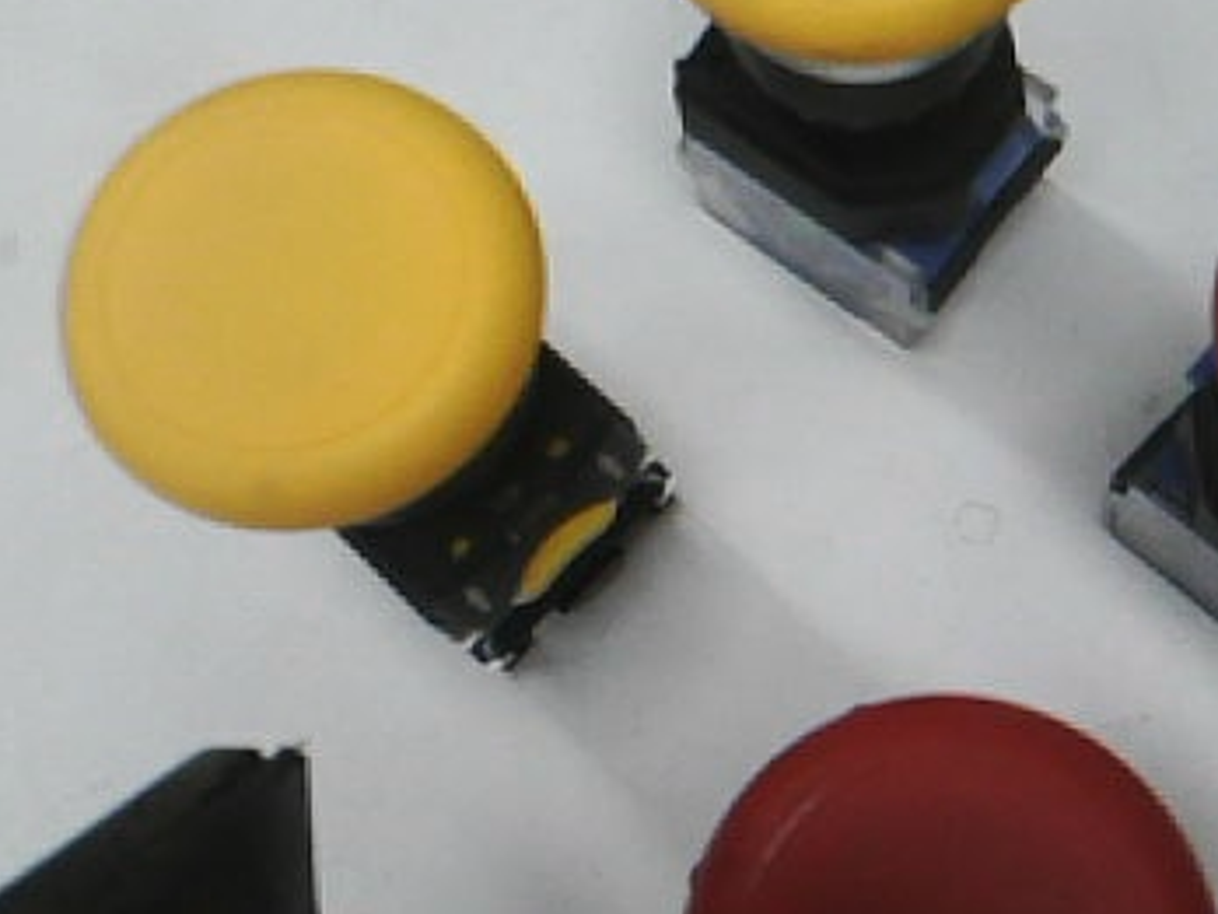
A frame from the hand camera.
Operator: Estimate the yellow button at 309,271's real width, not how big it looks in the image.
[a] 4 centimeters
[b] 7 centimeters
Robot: [a] 4 centimeters
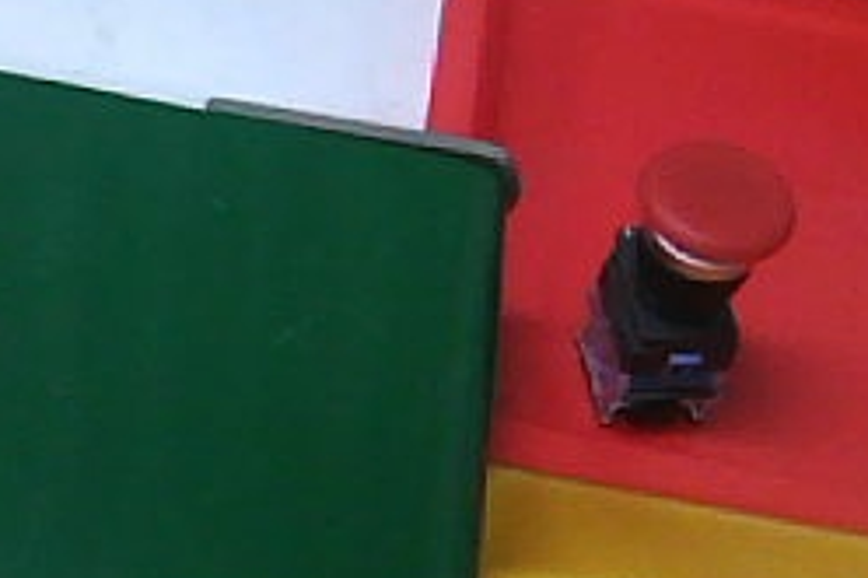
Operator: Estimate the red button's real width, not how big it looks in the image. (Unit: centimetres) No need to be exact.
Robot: 4 centimeters
